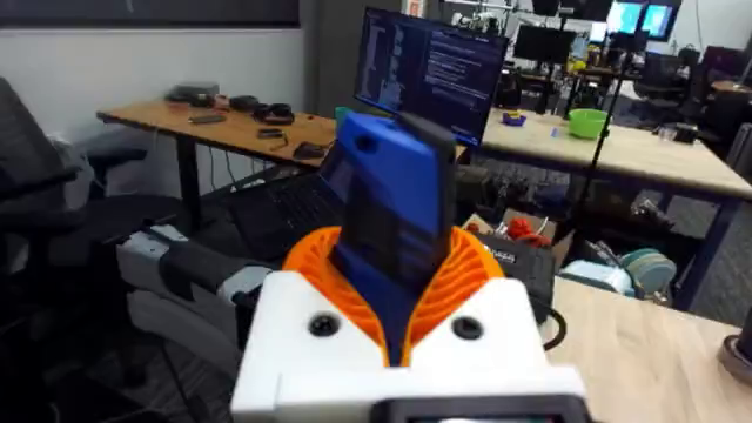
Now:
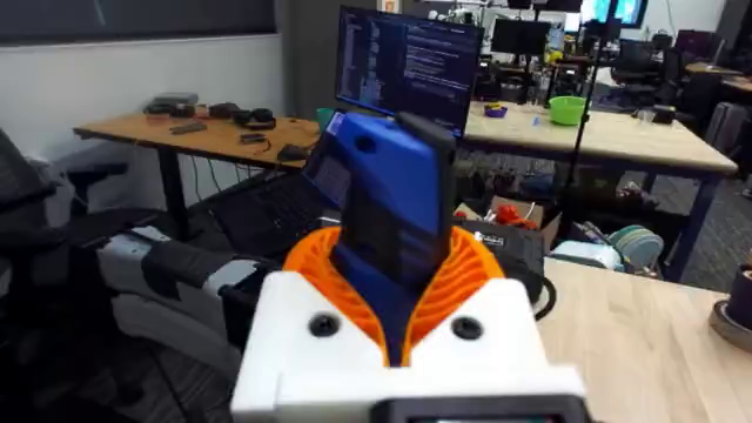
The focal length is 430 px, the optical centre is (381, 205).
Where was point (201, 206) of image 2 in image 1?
[215, 196]
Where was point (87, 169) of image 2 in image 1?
[107, 153]
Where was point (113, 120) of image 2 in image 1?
[135, 106]
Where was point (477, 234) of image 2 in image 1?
[488, 249]
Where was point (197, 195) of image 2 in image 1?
[212, 185]
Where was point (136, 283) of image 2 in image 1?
[153, 281]
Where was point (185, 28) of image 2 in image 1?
[210, 19]
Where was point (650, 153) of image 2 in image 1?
[669, 173]
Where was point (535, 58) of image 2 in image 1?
[557, 66]
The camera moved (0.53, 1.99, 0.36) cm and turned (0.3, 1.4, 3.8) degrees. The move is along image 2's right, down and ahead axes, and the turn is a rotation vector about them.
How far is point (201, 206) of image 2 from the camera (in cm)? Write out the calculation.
Match in image 1: (215, 196)
Lens distortion: small
With the camera's turn undone = (215, 196) rotated by (-0.3, -1.4, -3.8) degrees = (203, 210)
Parallax in y = 210 - 206 = 4 px, too small to triangulate
Depth by eye ≈ 295.0 cm
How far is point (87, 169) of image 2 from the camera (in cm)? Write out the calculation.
Match in image 1: (107, 153)
Lens distortion: small
With the camera's turn undone = (107, 153) rotated by (-0.3, -1.4, -3.8) degrees = (89, 173)
Parallax in y = 173 - 169 = 4 px, too small to triangulate
Depth by eye ≈ 181.0 cm
